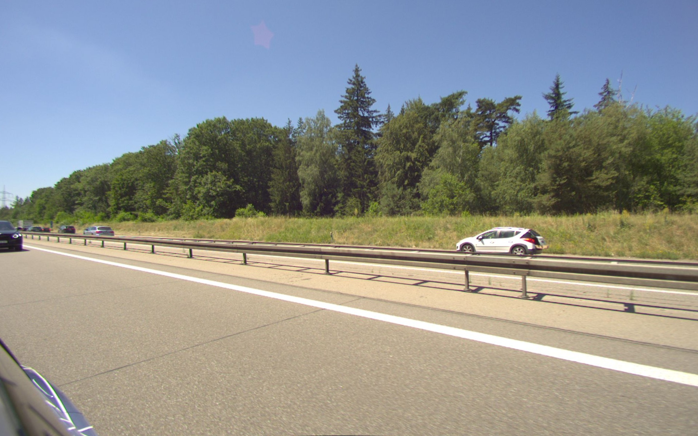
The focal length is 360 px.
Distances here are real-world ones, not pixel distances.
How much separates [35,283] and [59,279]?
71 centimetres

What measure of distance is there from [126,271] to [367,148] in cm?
6092

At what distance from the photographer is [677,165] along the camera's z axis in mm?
38100

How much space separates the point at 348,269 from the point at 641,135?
4109 cm

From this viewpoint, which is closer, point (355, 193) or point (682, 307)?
point (682, 307)

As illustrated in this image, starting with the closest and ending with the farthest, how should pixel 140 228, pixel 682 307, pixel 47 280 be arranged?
1. pixel 682 307
2. pixel 47 280
3. pixel 140 228

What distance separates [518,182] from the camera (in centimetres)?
3865

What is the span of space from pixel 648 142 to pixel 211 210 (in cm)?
7029

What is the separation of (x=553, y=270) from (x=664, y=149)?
4669 cm

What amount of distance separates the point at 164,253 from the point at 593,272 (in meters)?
18.1

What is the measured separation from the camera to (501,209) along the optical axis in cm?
4328

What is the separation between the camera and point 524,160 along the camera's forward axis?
1596 inches

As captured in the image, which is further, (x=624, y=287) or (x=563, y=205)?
(x=563, y=205)

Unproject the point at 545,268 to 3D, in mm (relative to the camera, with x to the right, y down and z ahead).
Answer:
(3436, 852, 6169)

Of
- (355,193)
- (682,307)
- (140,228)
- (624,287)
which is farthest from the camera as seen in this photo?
(140,228)

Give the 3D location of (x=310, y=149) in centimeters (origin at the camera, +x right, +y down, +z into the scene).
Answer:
(-586, -1144, 6341)

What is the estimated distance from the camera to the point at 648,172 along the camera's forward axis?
1551 inches

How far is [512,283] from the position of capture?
8.09 m

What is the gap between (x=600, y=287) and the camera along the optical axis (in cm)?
805

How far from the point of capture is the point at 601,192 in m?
34.5

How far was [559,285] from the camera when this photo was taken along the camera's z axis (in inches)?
310

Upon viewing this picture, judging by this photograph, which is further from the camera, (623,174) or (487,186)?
(487,186)

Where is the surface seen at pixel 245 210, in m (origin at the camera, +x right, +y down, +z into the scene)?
(-19.63, -1.15, 73.01)
